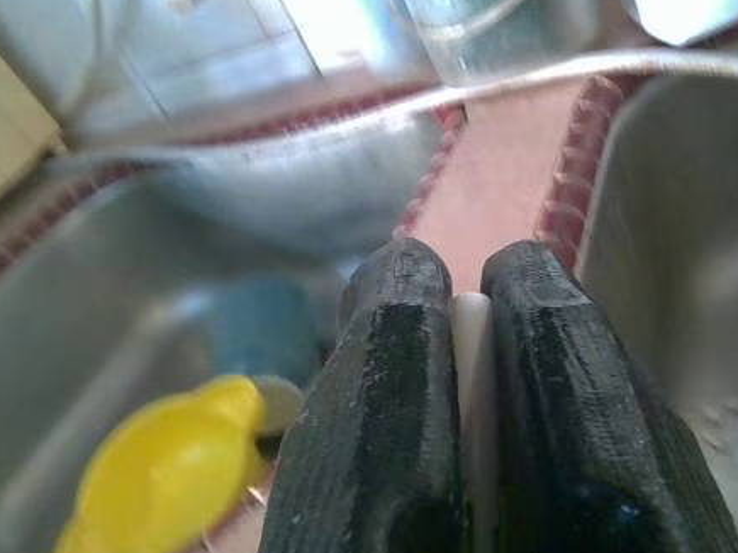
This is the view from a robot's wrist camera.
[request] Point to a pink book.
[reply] Pink book not visible
